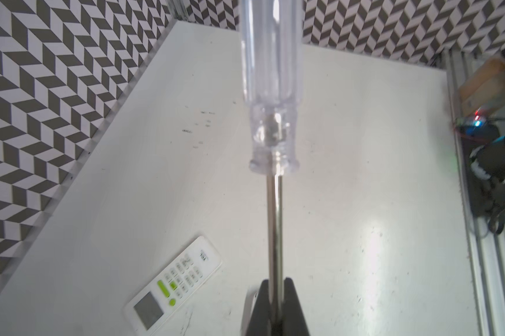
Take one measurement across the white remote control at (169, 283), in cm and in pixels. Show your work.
Actual size ≈ 5.5 cm
Endpoints: (159, 273), (185, 300)
Apparent size = √((185 - 159)² + (300 - 273)²) = 37 px
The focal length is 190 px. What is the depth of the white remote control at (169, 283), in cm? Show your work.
Distance = focal length × actual size / apparent size = 190 × 5.5 / 37 = 28.2 cm
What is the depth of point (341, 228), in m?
0.33
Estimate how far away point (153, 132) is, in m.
0.40
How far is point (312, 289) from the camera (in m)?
0.30
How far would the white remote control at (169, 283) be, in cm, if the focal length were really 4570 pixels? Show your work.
Distance = focal length × actual size / apparent size = 4570 × 5.5 / 37 = 679.3 cm
